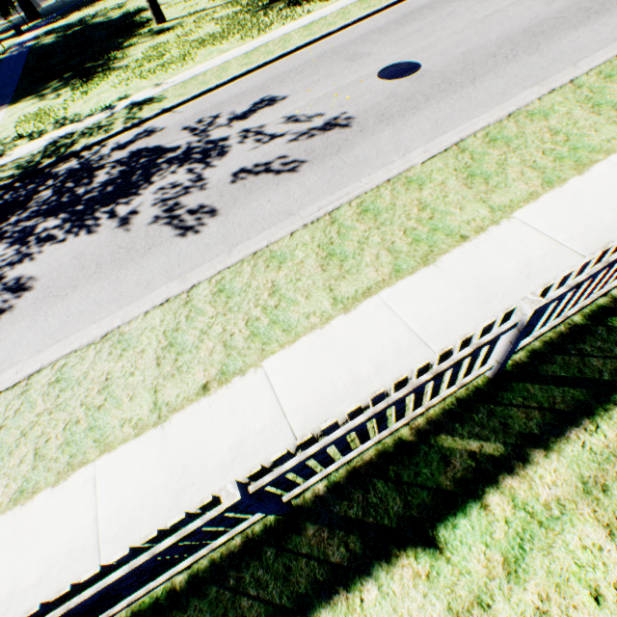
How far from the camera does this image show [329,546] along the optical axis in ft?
9.05

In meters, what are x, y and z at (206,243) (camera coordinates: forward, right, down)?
(5.79, -1.91, -1.22)

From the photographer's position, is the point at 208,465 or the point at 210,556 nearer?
the point at 210,556

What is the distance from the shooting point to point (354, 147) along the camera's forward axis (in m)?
6.54

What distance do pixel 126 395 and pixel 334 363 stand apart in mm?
2779

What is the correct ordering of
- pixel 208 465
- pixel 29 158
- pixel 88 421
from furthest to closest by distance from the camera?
pixel 29 158
pixel 88 421
pixel 208 465

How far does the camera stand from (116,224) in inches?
274

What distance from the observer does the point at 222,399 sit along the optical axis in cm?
373

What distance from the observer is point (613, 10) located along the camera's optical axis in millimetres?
7379

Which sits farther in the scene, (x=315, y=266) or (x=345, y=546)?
(x=315, y=266)

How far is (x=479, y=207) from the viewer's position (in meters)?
4.55

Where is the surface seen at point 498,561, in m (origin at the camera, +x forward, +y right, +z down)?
(2.45, 1.51, 2.01)

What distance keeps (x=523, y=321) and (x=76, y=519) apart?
188 inches

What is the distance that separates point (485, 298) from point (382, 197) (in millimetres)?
2476

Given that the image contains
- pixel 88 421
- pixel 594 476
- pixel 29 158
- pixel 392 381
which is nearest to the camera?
pixel 392 381

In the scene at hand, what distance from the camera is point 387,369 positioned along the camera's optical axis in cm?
347

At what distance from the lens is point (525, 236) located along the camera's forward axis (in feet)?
13.4

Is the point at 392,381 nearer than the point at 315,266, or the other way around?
the point at 392,381

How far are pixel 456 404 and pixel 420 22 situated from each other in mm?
12376

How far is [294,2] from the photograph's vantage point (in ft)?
52.4

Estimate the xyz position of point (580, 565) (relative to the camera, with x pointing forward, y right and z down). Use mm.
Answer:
(2340, 2066, 1949)

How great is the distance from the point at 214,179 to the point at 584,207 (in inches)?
266

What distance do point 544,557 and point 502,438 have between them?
88 cm
